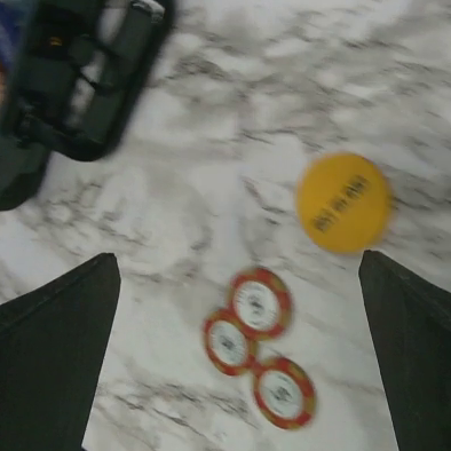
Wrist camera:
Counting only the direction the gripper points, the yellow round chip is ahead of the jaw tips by 5.5 cm.
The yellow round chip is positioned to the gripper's right.
